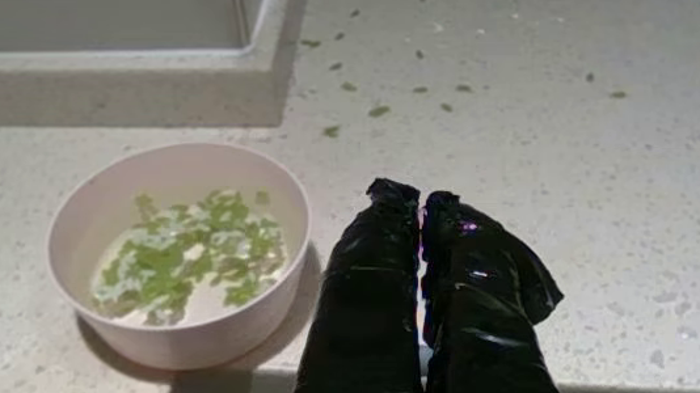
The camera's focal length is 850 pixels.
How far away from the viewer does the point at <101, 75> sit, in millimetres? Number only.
499
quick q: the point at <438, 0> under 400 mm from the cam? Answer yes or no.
no
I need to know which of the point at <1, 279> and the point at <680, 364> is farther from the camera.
point at <1, 279>
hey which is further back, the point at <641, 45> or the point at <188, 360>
point at <641, 45>
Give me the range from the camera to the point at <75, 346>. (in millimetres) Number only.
396
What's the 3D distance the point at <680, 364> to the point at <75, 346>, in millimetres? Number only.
277
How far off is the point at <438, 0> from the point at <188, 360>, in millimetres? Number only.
341
